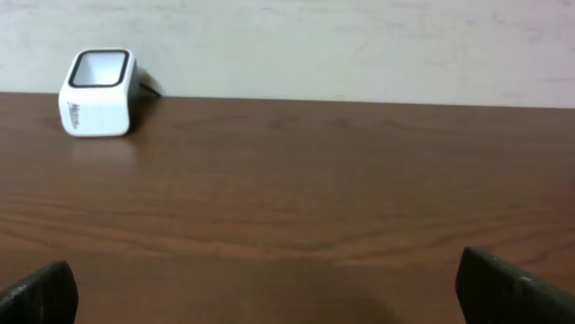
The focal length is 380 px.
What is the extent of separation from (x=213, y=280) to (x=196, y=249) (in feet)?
0.12

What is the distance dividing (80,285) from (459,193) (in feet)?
1.24

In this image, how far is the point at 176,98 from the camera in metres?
0.59

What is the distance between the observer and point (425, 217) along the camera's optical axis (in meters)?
0.38

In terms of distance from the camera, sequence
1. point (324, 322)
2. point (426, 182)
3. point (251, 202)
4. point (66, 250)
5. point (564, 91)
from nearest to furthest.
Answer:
point (324, 322) < point (66, 250) < point (251, 202) < point (426, 182) < point (564, 91)

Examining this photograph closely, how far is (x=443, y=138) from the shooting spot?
0.52 metres

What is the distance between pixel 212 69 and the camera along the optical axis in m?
0.58

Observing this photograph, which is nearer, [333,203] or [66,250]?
[66,250]

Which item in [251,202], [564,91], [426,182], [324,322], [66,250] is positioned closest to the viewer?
[324,322]

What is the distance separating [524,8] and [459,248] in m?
0.40

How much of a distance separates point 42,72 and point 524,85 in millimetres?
770

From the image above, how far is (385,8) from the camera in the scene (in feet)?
1.77

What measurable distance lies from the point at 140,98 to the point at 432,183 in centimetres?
44.9

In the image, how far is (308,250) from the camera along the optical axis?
0.33 m

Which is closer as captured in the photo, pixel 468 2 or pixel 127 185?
pixel 127 185

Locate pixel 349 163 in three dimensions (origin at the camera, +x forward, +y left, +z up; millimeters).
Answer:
(456, -73, -1)

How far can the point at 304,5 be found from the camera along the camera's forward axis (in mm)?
533

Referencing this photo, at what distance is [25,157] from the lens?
1.403ft

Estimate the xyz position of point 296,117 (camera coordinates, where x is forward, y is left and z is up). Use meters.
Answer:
(0.554, -0.012, 0.066)

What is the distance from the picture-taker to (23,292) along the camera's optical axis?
0.07 m

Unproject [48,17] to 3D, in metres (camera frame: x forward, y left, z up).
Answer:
(0.530, 0.361, 0.218)

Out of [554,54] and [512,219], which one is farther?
[554,54]

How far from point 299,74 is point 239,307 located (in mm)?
398
